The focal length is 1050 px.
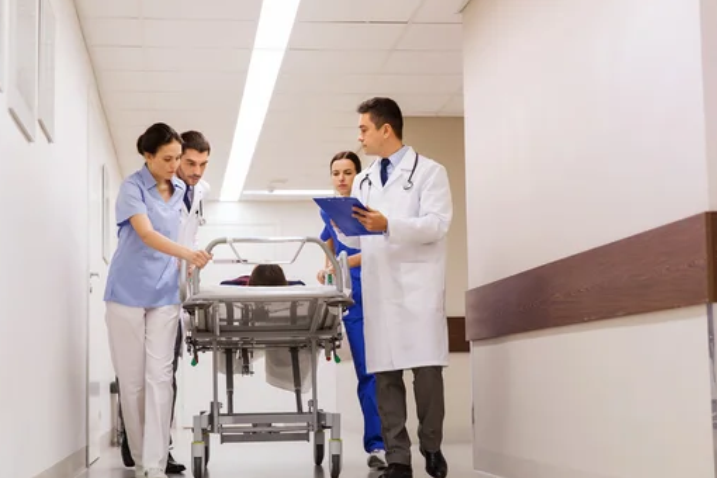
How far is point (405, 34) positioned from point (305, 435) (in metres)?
2.90

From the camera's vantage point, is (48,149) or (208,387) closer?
(48,149)

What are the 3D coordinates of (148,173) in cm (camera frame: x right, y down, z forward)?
(-97, -30, 480)

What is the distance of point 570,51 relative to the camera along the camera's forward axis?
13.7 ft

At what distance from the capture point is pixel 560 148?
4.30 metres

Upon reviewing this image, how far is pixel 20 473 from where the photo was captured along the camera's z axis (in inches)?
139

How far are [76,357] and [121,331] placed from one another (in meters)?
0.93

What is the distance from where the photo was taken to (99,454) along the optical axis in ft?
22.0

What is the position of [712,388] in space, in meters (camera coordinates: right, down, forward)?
(0.97, 0.41, 2.91)

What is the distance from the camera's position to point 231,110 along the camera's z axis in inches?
335

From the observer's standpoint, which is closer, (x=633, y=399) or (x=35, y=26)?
(x=633, y=399)

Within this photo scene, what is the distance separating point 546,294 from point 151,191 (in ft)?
6.05

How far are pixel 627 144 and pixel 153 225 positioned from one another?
2258mm

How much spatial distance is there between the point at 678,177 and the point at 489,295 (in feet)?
7.37

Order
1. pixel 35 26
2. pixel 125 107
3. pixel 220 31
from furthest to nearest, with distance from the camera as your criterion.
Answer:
1. pixel 125 107
2. pixel 220 31
3. pixel 35 26

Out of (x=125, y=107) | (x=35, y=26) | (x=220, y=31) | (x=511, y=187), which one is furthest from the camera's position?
(x=125, y=107)

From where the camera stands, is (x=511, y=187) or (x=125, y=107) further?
(x=125, y=107)

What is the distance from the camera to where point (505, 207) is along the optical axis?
513cm

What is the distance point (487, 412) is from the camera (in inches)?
213

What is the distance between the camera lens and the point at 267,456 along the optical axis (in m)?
6.75

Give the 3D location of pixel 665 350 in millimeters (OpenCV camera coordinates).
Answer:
(932, 339, 3203)

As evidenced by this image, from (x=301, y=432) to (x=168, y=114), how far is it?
420 cm

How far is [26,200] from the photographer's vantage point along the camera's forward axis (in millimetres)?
3816
